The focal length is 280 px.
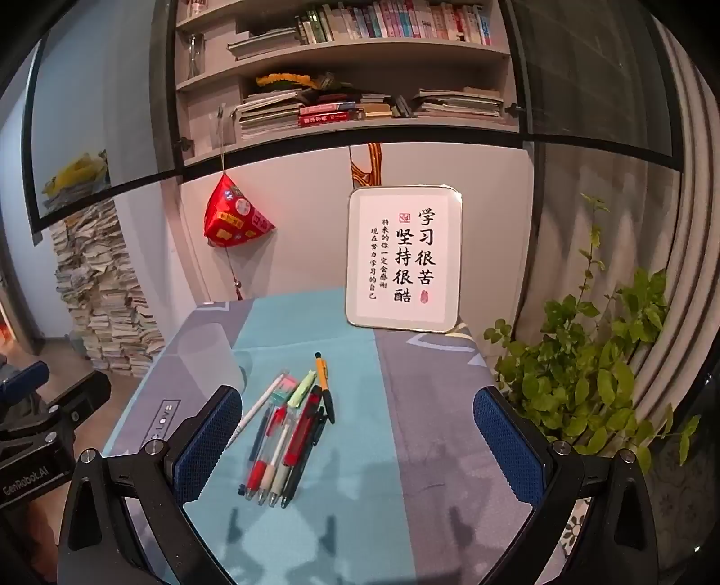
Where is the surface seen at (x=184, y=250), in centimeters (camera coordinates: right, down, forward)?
(-54.1, -17.8, 73.2)

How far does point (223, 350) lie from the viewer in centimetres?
33.1

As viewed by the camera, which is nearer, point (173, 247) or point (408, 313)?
point (408, 313)

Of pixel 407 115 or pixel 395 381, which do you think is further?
pixel 407 115

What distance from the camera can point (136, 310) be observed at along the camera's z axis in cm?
92.0

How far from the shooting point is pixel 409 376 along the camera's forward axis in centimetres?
37.2

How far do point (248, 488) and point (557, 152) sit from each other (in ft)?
3.331

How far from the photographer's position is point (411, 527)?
0.195 metres

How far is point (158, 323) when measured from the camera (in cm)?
83.4

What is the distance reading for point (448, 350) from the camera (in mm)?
406

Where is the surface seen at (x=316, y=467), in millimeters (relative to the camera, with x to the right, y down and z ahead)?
(-46, 175, 264)

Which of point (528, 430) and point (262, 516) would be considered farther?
point (262, 516)

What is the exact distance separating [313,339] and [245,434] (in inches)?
8.02

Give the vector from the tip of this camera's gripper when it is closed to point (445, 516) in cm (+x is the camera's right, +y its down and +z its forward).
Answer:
(8.2, 16.3, 7.0)

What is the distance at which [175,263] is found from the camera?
2.345ft

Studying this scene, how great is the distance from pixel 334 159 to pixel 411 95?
0.407m

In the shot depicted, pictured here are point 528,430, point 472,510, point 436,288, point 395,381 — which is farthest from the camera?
point 436,288

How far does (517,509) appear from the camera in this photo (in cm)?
18.4

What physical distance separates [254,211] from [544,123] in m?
0.876

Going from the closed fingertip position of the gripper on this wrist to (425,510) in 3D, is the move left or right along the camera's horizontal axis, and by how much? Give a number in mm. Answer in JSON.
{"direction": "right", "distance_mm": 64}

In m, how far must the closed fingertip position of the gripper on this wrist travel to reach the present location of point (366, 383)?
0.249

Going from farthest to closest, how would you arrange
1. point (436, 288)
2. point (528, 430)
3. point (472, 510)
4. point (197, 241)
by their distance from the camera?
point (197, 241), point (436, 288), point (472, 510), point (528, 430)

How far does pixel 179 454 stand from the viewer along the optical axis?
0.195 feet

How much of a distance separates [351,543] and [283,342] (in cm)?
34.3

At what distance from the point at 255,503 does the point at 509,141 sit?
0.963m

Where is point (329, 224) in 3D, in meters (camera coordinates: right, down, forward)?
(-0.079, -0.226, 0.735)

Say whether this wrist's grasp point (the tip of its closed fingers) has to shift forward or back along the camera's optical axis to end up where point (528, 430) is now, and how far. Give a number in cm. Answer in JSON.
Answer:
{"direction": "back", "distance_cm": 5.9}
